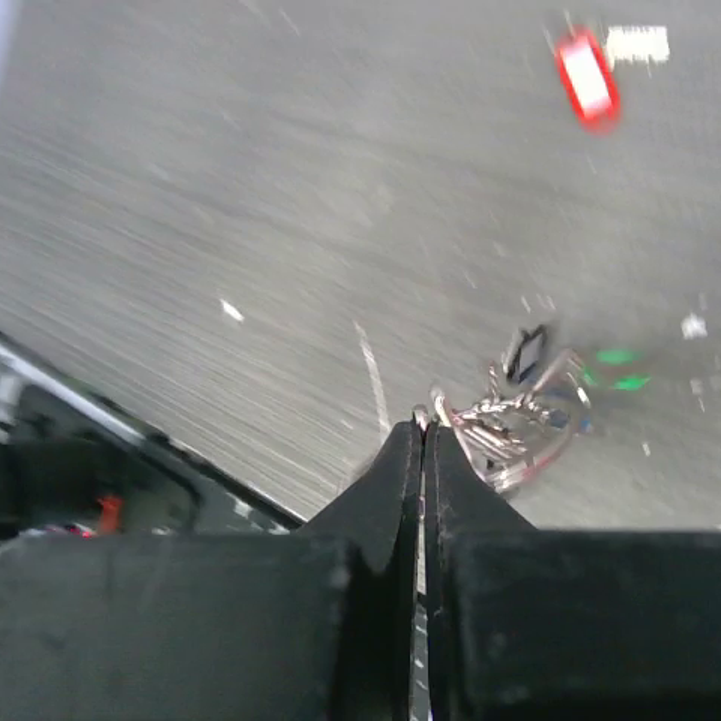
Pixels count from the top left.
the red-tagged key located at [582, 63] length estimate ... 5.1 cm
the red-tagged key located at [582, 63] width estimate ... 2.1 cm
